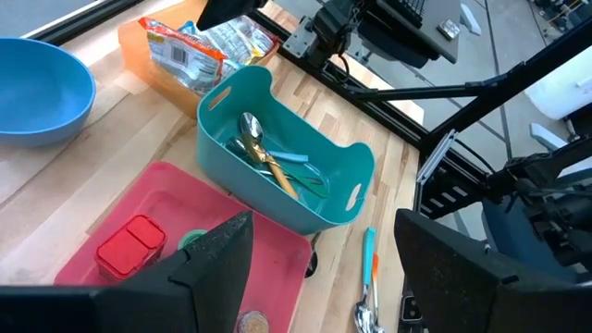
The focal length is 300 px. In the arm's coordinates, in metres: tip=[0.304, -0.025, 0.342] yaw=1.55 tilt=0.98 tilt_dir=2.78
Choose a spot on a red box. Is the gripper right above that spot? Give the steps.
Red box: at (130, 251)
Going straight down, the gripper lands at: (184, 315)
Offset right in the image ≈ -0.076 m
Offset up in the image ≈ 0.051 m
Image right, in the arm's axes = (cos(yaw), sin(yaw)) = (cos(1.55), sin(1.55)) = (0.021, 1.000)
Image up, in the arm's axes = (-sin(yaw), cos(yaw)) = (-1.000, 0.021)
Move = offset right × image right + offset up × image up = -0.076 × (0.021, 1.000) + 0.051 × (-1.000, 0.021) = (-0.053, -0.075) m
New position = tip + move = (0.304, -0.025) + (-0.053, -0.075) = (0.251, -0.100) m
Distance to move = √((-0.053)² + (-0.075)²) = 0.092 m
Lined up (within 0.02 m)? 0.092 ≥ 0.02, so no
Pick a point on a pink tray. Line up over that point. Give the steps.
Pink tray: at (186, 206)
Going straight down, the gripper lands at: (184, 315)
Offset right in the image ≈ -0.024 m
Offset up in the image ≈ 0.148 m
Image right, in the arm's axes = (cos(yaw), sin(yaw)) = (cos(1.55), sin(1.55)) = (0.021, 1.000)
Image up, in the arm's axes = (-sin(yaw), cos(yaw)) = (-1.000, 0.021)
Move = offset right × image right + offset up × image up = -0.024 × (0.021, 1.000) + 0.148 × (-1.000, 0.021) = (-0.149, -0.021) m
New position = tip + move = (0.304, -0.025) + (-0.149, -0.021) = (0.155, -0.046) m
Distance to move = √((-0.149)² + (-0.021)²) = 0.150 m
Lined up before the move (within 0.02 m)? 0.150 ≥ 0.02, so no
